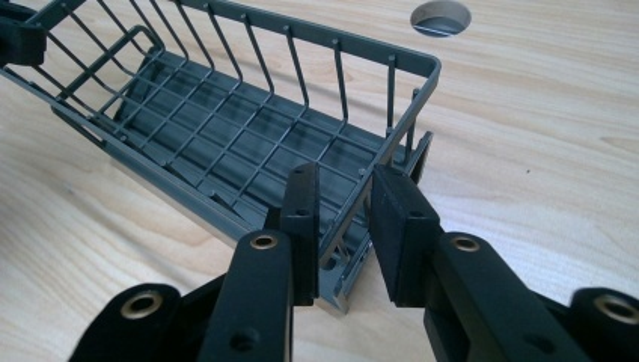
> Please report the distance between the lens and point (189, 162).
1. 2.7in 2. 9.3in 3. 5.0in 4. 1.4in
2
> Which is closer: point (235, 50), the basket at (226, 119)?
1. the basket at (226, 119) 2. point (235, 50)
1
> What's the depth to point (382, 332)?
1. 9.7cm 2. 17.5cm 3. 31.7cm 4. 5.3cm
2
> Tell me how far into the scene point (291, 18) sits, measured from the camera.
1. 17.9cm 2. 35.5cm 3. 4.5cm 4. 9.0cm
1
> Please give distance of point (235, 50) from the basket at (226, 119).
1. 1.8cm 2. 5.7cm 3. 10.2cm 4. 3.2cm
3
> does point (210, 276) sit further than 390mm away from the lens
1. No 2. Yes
1
